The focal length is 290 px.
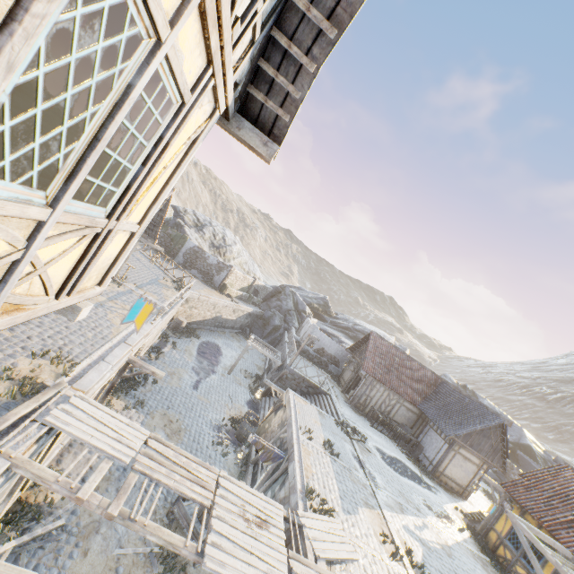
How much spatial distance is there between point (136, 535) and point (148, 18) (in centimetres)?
1192

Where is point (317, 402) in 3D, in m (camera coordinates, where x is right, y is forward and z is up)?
(2.30, 21.30, -8.55)

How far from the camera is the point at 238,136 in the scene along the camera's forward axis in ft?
14.1

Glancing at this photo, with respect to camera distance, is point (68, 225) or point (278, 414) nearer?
point (68, 225)

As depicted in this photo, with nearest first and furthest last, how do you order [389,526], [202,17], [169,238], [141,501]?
1. [202,17]
2. [141,501]
3. [389,526]
4. [169,238]

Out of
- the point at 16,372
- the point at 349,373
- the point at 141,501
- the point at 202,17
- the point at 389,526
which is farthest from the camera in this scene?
the point at 349,373

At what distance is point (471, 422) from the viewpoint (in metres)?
19.4

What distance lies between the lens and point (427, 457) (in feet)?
66.5

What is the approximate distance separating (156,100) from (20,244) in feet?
4.92

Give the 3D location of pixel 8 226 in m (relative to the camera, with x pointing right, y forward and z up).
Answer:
(-1.69, 1.75, 0.37)

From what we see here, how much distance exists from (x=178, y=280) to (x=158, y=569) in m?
19.1

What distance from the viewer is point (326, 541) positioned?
7977 mm

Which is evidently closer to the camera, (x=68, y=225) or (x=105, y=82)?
(x=105, y=82)

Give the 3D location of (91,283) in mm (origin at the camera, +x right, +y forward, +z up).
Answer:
(-2379, 3484, 38)

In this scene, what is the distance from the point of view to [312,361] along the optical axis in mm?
29031

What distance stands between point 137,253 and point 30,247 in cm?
2588

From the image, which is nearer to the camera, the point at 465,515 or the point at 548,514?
the point at 548,514

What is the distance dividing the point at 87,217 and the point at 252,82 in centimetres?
298

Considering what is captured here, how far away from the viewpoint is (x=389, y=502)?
496 inches

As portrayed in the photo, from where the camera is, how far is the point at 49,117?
154cm

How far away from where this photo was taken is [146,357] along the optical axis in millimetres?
17609

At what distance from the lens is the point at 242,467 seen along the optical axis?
46.1 ft

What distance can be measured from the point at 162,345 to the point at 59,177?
800 inches
